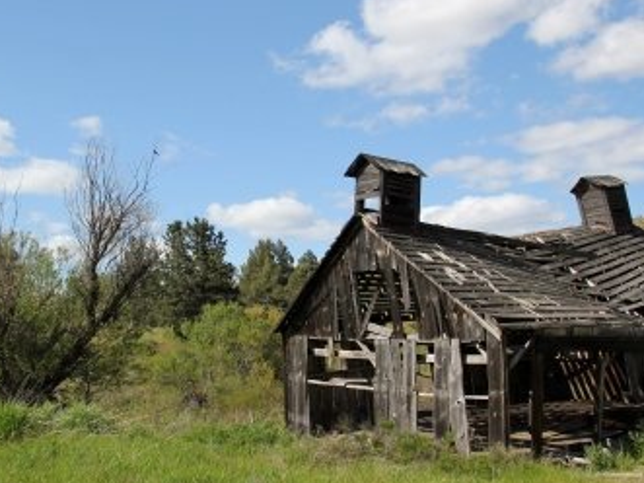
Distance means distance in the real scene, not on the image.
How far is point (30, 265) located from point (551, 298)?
42.4 ft

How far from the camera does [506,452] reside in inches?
580

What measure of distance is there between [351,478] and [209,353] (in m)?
16.6

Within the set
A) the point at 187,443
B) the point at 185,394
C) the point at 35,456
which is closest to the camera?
the point at 35,456

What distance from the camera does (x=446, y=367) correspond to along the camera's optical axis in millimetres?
16394

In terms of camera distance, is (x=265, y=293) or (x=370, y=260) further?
(x=265, y=293)

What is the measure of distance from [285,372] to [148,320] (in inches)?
196

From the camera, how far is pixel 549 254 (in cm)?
2242

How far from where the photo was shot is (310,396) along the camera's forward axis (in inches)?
792

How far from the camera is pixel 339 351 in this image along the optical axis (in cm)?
1982

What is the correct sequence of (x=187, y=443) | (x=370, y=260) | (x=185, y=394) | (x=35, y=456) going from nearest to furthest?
(x=35, y=456), (x=187, y=443), (x=370, y=260), (x=185, y=394)

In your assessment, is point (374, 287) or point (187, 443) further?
point (374, 287)

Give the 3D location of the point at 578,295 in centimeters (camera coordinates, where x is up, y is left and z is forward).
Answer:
(-133, -634, 2047)

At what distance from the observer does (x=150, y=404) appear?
87.7 ft

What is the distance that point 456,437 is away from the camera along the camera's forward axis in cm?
1565

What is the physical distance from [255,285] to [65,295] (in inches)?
1440

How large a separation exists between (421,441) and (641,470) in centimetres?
370

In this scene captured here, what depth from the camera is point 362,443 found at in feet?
48.4

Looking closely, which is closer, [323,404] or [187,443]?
[187,443]

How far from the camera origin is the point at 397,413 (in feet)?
57.6

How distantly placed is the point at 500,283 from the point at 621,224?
30.5 feet

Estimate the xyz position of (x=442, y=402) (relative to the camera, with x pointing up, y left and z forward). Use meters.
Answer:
(-3.22, -2.39, 16.28)

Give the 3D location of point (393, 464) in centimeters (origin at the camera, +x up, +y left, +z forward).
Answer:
(-374, -119, 1355)
